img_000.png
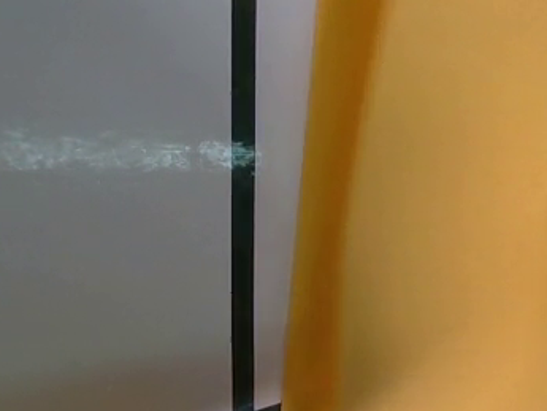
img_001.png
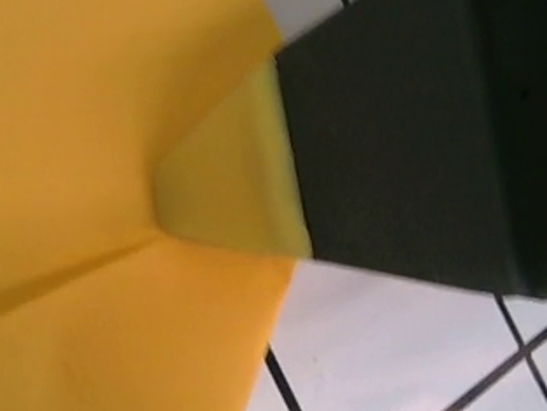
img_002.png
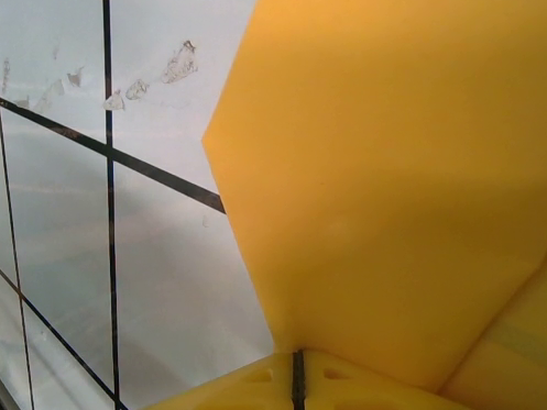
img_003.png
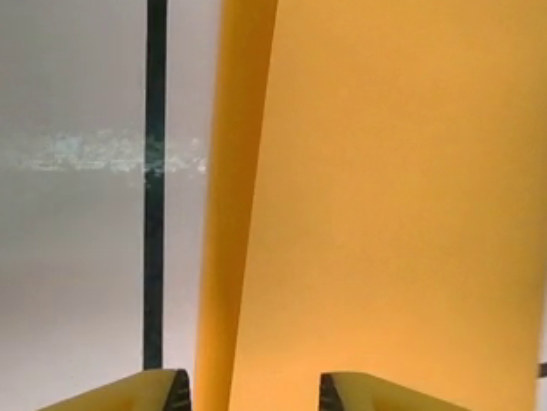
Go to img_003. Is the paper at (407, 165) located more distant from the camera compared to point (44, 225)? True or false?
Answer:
true
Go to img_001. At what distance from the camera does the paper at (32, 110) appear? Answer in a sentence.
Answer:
It's about 17.9 centimetres away.
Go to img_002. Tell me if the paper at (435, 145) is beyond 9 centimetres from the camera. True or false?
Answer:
false
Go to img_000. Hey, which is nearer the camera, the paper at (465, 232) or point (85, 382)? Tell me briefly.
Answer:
Point (85, 382), by the look of it.
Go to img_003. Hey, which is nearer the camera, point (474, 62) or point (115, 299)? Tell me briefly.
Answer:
Point (115, 299), it seems.
